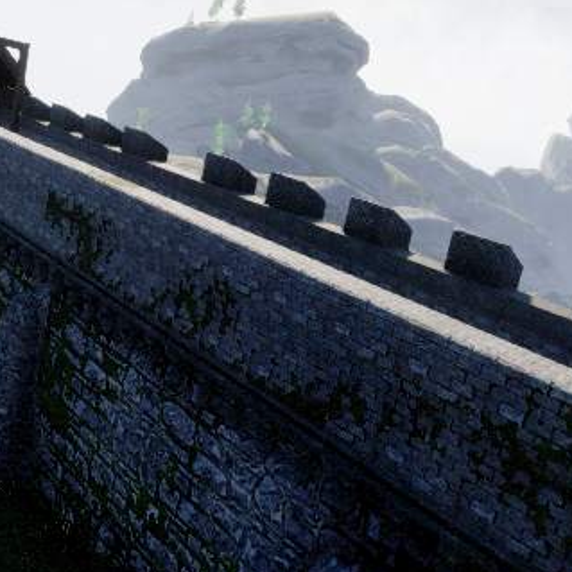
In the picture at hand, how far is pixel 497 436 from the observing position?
8.14m

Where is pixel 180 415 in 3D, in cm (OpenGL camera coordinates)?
(-242, -292, -1380)

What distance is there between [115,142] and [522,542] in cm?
2054

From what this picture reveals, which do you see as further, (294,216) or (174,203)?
(294,216)

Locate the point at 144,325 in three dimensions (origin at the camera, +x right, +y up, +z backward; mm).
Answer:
(-3324, -873, -13888)

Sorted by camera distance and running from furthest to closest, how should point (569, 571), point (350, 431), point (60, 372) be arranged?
point (60, 372) → point (350, 431) → point (569, 571)

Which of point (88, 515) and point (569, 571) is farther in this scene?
point (88, 515)

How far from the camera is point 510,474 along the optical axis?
8067mm

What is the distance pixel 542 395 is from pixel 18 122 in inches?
1044

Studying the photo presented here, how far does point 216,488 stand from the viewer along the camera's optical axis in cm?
1307

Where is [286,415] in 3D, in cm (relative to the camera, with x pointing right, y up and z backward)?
(2, -231, -1084)

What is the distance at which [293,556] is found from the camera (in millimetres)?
11643

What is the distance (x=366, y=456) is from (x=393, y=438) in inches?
25.7

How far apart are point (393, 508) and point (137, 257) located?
7.96m

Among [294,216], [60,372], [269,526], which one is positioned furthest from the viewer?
[60,372]

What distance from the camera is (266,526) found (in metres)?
12.1

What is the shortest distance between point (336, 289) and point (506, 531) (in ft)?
14.0

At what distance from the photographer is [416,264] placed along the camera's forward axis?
13226 millimetres

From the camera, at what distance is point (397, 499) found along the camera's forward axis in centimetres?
946

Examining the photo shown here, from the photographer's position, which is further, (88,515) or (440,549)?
(88,515)

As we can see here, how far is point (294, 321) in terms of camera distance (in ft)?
34.6

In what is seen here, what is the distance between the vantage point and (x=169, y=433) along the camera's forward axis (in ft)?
46.3

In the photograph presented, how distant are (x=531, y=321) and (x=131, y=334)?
30.8 ft
